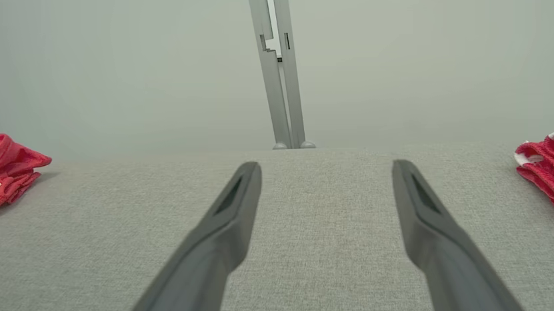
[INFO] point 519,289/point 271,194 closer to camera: point 519,289
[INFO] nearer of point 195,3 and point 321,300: point 321,300
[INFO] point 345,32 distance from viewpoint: 671 millimeters
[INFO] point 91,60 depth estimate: 834 millimeters
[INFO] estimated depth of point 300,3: 668 millimeters
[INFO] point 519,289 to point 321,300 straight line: 146 millimeters
